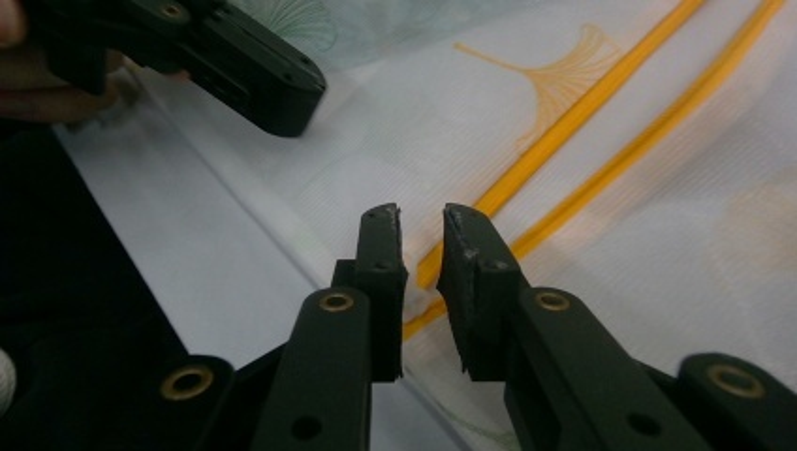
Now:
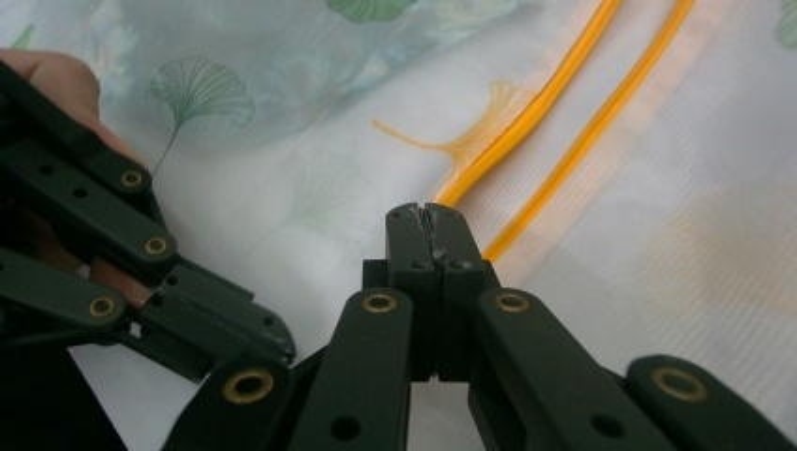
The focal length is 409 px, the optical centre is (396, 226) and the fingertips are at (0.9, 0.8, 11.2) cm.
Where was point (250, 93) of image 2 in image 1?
[334, 20]
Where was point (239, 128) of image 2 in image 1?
[321, 53]
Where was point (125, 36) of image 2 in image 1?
out of view
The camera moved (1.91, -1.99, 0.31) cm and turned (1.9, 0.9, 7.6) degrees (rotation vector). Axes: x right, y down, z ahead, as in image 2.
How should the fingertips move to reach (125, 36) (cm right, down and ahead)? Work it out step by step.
Same point in image 1: out of view, so can't triangulate
Depth by eye ≈ 19.9 cm
Right of the camera ≈ -13.4 cm
Down from the camera ≈ -9.4 cm
Offset = (right, down, depth) − fingertips = (-13.4, -9.4, 19.9) − (0.9, 0.8, 11.2) = (-14.3, -10.2, 8.7) cm
Would closing now pinch that exact spot? no
